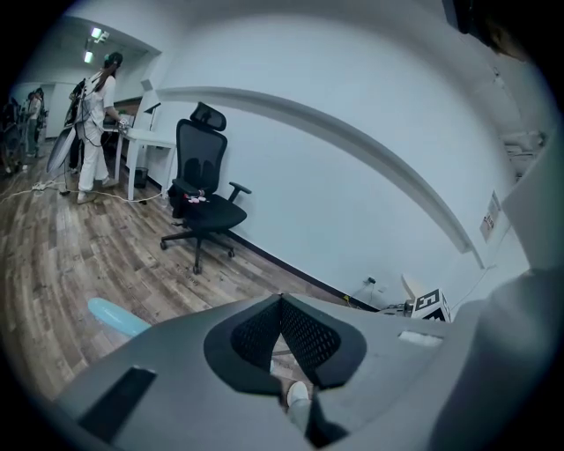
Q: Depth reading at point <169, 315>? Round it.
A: 56 centimetres.
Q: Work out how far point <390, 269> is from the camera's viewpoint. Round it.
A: 119 centimetres.
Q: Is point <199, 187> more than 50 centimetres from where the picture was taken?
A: Yes.
